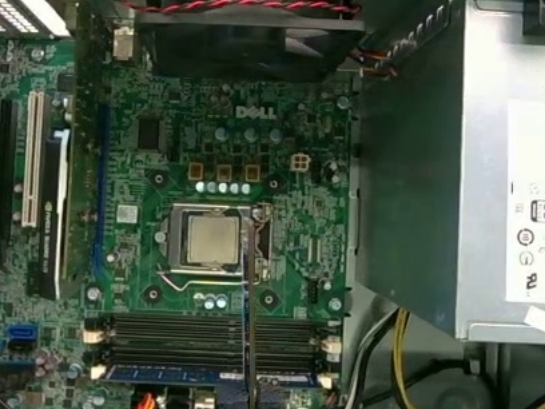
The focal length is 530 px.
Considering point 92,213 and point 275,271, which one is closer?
point 92,213

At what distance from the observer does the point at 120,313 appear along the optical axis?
334 mm

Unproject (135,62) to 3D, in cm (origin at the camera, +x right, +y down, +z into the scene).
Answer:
(-8.9, -9.3, 33.5)

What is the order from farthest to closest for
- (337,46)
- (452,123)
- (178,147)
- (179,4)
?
(178,147), (337,46), (452,123), (179,4)

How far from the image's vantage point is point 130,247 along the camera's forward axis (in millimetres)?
338

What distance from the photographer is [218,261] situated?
0.339m

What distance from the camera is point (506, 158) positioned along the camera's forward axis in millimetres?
217

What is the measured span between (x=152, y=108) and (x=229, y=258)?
10.9 cm

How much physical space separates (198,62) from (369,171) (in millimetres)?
137

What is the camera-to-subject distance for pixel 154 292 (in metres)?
0.339

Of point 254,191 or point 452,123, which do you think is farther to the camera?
point 254,191

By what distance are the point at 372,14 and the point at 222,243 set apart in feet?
0.532

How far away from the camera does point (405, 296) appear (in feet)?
0.889

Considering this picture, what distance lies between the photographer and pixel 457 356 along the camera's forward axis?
1.222ft

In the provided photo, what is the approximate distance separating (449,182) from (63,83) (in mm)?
239

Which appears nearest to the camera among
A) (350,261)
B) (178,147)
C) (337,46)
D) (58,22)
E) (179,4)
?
(179,4)

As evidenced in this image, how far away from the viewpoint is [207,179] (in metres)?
0.342

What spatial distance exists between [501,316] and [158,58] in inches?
7.26

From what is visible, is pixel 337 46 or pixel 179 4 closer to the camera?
pixel 179 4

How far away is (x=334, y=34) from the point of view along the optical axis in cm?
21.4

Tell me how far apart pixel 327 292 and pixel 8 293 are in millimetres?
207

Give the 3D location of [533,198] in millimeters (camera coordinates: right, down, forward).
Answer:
(101, -3, 218)

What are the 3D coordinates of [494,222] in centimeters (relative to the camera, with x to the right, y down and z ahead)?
(8.6, 0.7, 21.6)
